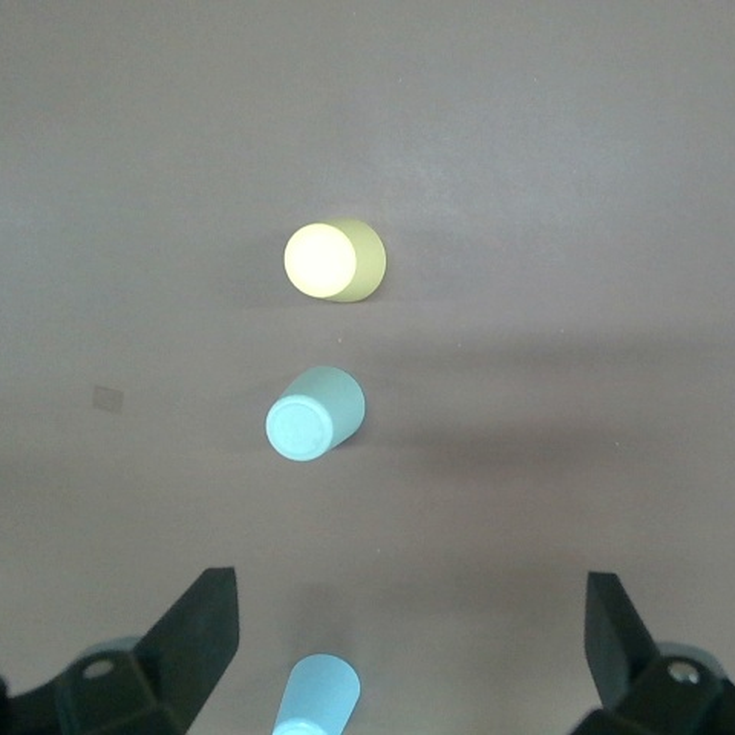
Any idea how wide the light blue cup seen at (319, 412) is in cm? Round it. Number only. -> 6
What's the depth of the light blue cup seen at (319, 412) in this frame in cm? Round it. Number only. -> 48
